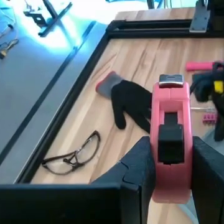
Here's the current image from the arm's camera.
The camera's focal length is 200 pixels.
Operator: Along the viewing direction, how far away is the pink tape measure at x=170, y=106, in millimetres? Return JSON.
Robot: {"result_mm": 103}
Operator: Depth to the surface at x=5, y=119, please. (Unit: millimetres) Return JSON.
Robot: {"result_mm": 2092}
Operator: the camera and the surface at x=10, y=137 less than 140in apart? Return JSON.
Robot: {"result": true}
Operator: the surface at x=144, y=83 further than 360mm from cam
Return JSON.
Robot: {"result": true}
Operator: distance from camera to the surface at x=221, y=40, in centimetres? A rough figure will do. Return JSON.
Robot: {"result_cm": 56}
